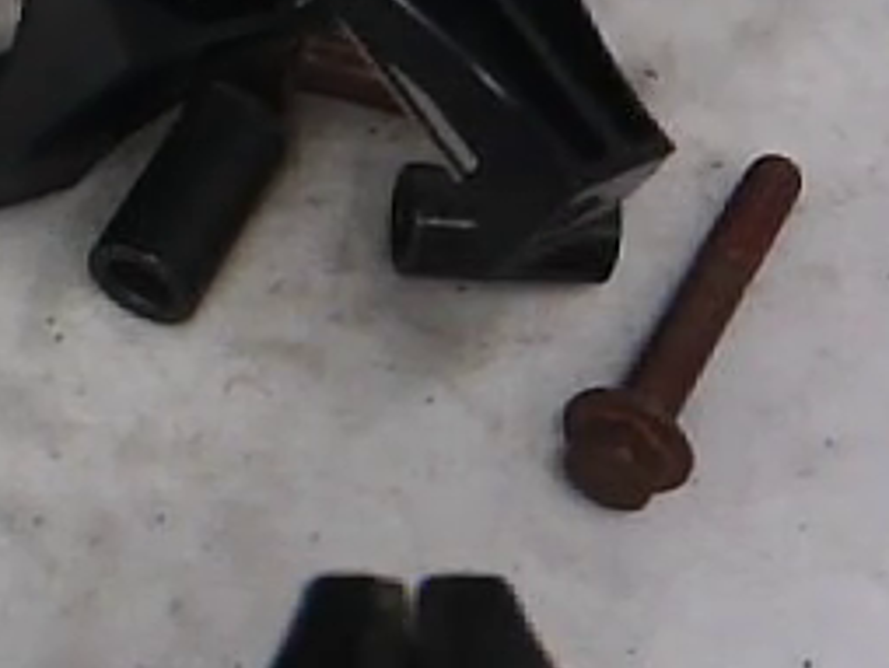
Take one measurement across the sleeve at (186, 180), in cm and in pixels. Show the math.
True size ≈ 1.7 cm
Edge pixels: (150, 159), (249, 219)
Apparent size = √((249 − 150)² + (219 − 159)²) = 116 px
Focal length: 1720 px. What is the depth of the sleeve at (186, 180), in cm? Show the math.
Depth = focal length × true size / apparent size = 1720 × 1.7 / 116 = 25.2 cm
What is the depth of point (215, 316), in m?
0.262
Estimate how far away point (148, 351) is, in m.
0.257
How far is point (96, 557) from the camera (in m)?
0.239
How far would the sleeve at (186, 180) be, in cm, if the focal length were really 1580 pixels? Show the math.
Depth = focal length × true size / apparent size = 1580 × 1.7 / 116 = 23.2 cm
